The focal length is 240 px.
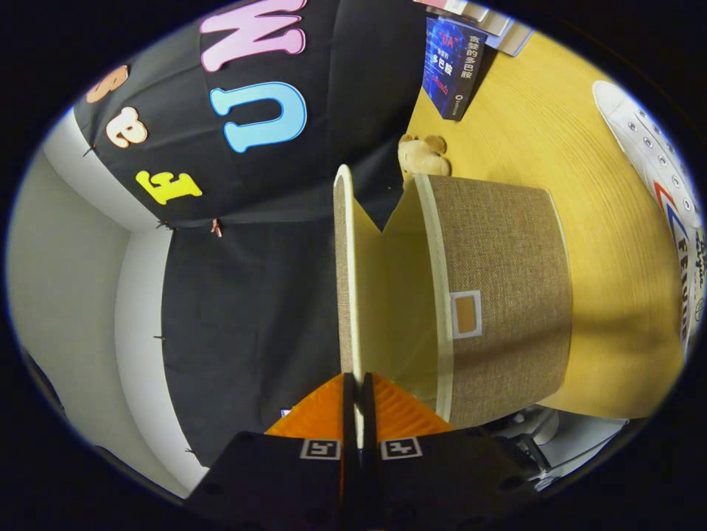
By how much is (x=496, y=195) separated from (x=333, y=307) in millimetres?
980

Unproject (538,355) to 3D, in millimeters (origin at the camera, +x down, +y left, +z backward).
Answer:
(94, -174, -162)

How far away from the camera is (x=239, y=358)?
103.3 cm

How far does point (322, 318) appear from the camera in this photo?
1.086 meters

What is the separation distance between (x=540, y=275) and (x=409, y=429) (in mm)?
196

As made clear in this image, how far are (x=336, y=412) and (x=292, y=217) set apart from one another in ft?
3.973

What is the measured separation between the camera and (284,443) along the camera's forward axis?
5.6 cm

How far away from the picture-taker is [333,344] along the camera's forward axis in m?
1.046

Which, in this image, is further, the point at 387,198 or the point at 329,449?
the point at 387,198

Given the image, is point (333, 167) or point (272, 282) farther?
point (272, 282)

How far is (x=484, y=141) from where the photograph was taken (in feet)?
1.003

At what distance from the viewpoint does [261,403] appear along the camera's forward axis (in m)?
0.957

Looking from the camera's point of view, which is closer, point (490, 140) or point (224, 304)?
point (490, 140)

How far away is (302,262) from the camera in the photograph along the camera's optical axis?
45.74 inches

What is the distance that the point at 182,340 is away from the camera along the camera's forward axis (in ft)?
3.449

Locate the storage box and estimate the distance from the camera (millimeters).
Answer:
[501, 295], 171 millimeters

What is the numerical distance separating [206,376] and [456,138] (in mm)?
1512

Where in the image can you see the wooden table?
(568, 147)

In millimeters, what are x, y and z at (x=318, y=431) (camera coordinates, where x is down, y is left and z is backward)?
(72, 14, -71)
